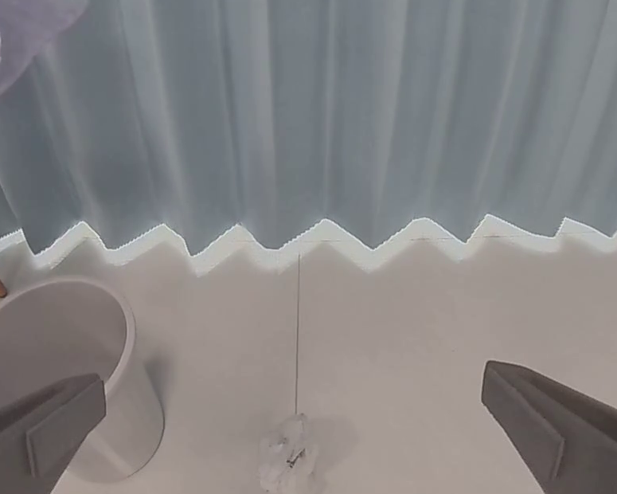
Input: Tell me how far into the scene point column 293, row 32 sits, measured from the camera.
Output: 0.597 metres.
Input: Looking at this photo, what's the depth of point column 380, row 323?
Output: 0.754 metres.
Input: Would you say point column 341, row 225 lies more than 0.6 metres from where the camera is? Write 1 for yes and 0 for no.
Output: 1
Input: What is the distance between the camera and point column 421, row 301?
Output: 0.785 metres.
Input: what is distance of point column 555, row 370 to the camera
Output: 0.655 metres.
